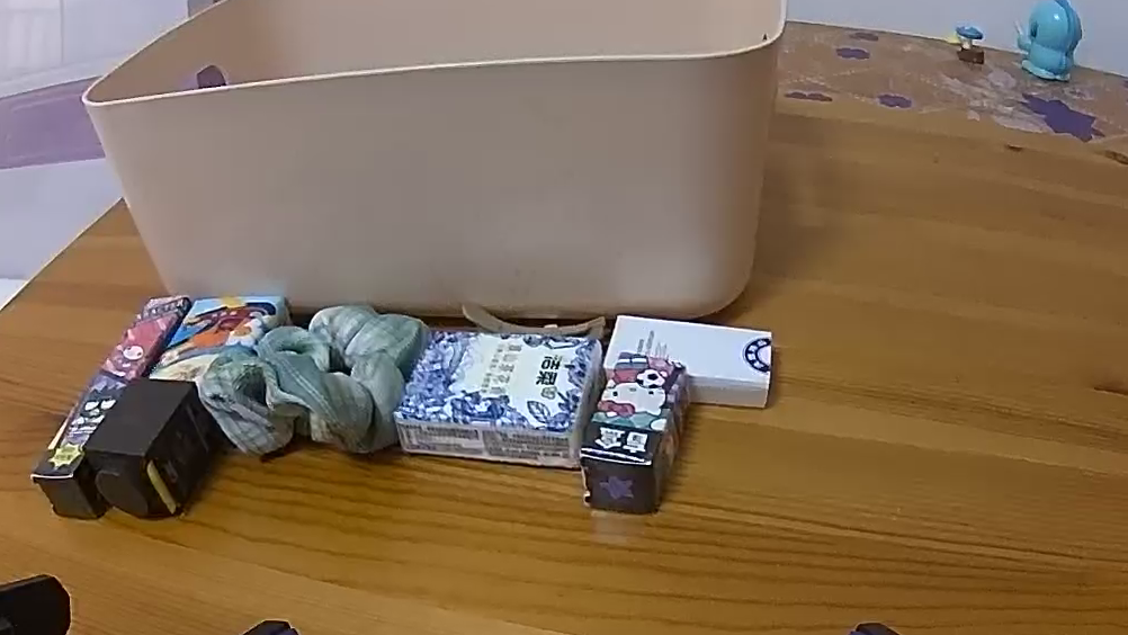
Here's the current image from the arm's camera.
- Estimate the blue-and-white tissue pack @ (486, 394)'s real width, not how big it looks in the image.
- Somewhere near 6.6 cm.
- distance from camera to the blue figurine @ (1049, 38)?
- The blue figurine @ (1049, 38) sits about 55.0 cm away.
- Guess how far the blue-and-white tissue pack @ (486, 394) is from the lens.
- Maybe 28.7 cm.
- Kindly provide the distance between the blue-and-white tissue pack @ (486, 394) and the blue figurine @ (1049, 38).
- Straight line: 57.2 cm.
